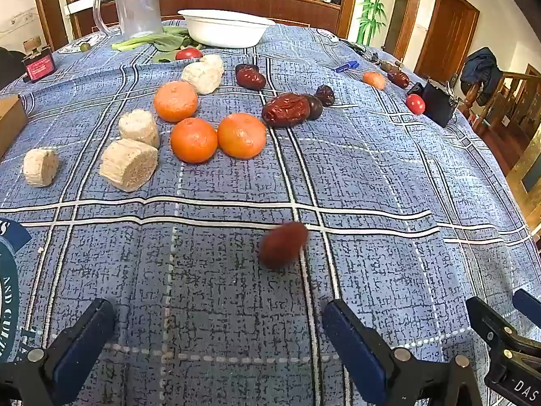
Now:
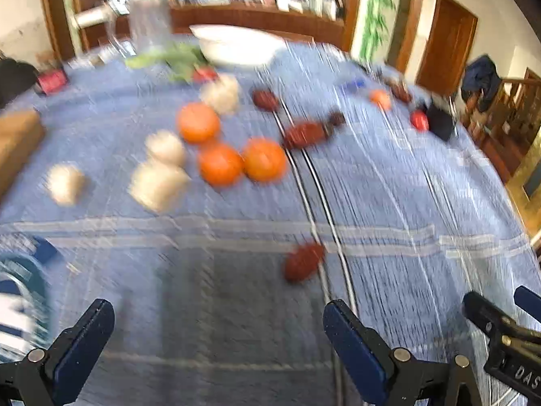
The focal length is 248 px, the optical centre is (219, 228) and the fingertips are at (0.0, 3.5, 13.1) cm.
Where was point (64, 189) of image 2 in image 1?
[40, 172]
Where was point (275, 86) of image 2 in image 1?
[263, 65]
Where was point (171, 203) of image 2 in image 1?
[141, 182]
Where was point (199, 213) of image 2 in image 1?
[170, 191]
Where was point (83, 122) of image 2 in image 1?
[66, 106]
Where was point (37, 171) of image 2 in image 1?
[18, 157]
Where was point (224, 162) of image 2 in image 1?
[199, 138]
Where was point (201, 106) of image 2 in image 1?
[180, 84]
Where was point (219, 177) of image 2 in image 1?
[193, 154]
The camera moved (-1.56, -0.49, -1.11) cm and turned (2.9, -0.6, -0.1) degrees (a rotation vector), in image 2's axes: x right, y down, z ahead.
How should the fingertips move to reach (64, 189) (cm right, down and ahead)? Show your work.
Same point in image 1: (40, 172)
Lens distortion: too large to triangulate
Depth by eye ~ 15.2 cm
Right of the camera ~ -11.1 cm
Down from the camera ~ -2.8 cm
From the fingertips = (right, down, depth) - fingertips = (-11.1, -2.8, 15.2) - (0.0, 3.5, 13.1) = (-11.1, -6.3, 2.1) cm
Is that point where the fingertips would close? no
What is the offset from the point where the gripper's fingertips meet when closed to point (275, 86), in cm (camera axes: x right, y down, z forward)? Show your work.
Same point in image 1: (263, 65)
Lens distortion: too large to triangulate
Depth by eye ~ 26.2 cm
Right of the camera ~ 6.9 cm
Down from the camera ~ -17.3 cm
From the fingertips = (right, down, depth) - fingertips = (6.9, -17.3, 26.2) - (0.0, 3.5, 13.1) = (6.9, -20.8, 13.1) cm
Is that point where the fingertips would close? no
